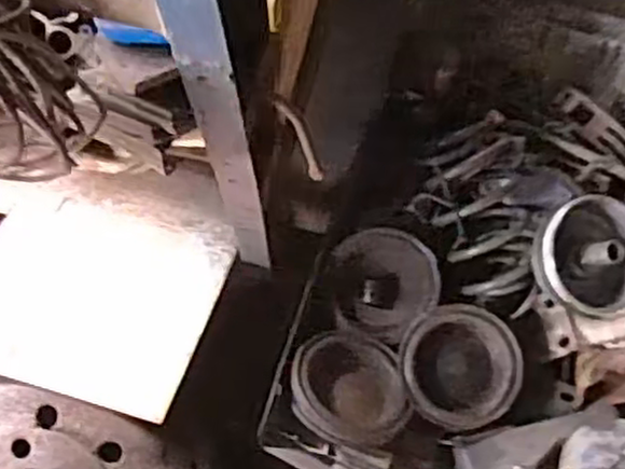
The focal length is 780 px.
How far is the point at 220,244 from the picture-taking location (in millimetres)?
1326

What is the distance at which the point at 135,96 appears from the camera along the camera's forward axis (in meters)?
0.98

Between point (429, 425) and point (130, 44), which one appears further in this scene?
point (429, 425)

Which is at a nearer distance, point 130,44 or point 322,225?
point 130,44

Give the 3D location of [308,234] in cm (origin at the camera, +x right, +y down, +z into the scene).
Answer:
(-1.1, 0.5, 141.1)

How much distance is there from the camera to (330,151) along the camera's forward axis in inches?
56.11

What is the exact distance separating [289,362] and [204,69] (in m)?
0.70

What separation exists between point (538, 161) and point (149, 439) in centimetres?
77.3

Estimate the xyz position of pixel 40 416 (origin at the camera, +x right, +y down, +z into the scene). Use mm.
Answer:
(-396, 265, 1087)

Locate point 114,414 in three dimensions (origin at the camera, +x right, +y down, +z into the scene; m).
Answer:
(-0.290, 0.264, 1.101)

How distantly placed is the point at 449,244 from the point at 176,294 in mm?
459

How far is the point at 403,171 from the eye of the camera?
1.40 metres

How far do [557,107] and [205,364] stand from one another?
754 mm

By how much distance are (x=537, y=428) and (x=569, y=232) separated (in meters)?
0.32

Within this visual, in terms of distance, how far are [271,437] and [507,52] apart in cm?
74.5

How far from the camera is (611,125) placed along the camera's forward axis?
140.0 centimetres

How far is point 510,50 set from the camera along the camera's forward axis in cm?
136.8

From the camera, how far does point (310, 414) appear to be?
1211 mm

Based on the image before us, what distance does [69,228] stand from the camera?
1.31 m

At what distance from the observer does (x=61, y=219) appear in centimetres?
131.8
